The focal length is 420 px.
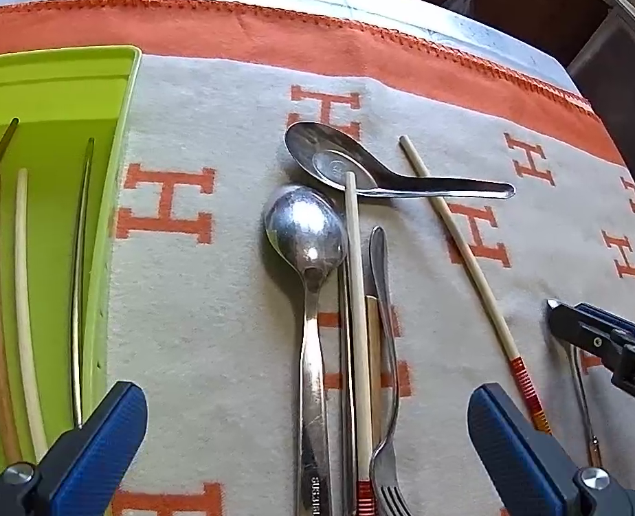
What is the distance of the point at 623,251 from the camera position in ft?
0.969

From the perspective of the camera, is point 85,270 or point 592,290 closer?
point 85,270

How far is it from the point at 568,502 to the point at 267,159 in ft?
0.675

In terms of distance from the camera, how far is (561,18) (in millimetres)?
751

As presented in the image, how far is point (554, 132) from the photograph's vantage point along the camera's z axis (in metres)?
0.344

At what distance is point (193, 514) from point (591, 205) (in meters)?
0.362

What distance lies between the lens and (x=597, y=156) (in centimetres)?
35.8

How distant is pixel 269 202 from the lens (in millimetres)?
206

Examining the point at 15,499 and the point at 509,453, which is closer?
the point at 15,499

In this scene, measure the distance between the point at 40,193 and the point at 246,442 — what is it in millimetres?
152

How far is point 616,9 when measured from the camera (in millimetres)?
652

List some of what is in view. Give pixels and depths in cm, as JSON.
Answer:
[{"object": "tabletop", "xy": [200, 329], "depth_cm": 17.0}, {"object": "green tray", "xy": [42, 82], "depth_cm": 17.4}]

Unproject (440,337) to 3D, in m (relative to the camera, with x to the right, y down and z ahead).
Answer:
(0.061, 0.039, 0.201)

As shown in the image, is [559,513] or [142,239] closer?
[559,513]

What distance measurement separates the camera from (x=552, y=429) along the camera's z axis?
0.638 feet

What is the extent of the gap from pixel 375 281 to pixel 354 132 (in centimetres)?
10.4

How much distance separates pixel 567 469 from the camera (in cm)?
7.1

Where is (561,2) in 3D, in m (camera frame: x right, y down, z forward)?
(0.561, -0.586, 0.714)
